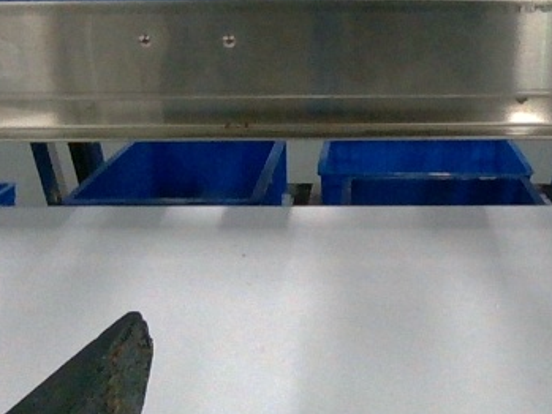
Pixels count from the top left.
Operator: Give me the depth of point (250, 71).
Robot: Around 44.7cm.
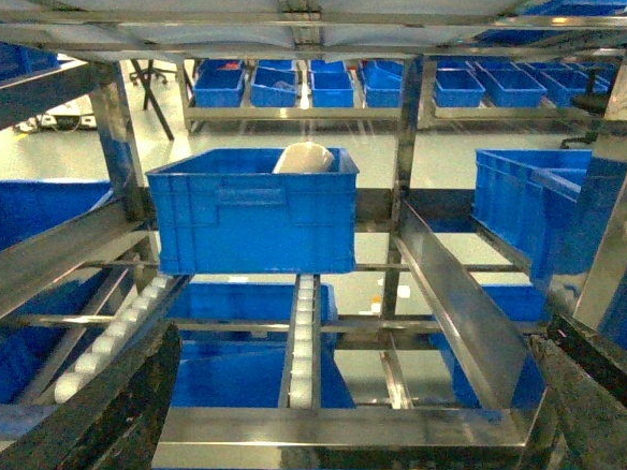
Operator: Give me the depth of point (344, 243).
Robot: Around 67.8cm.
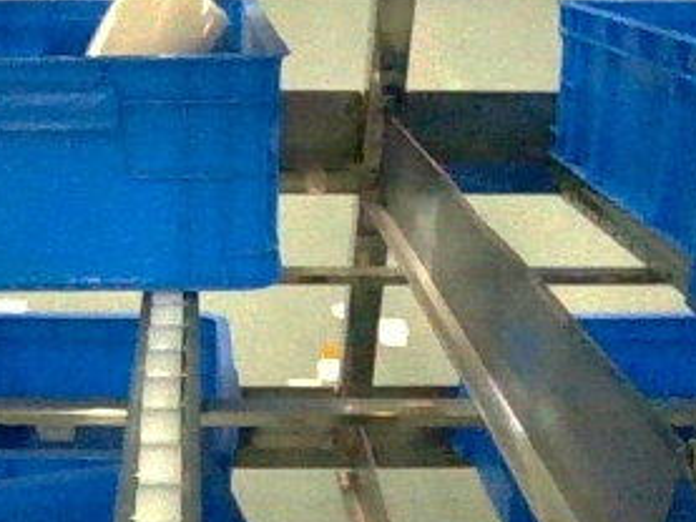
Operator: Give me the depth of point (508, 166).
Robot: Around 112.3cm.
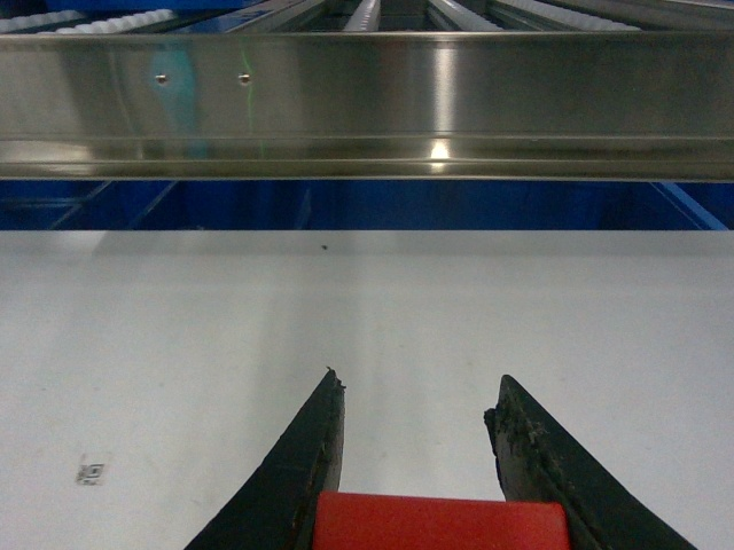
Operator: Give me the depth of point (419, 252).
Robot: Around 42.5cm.
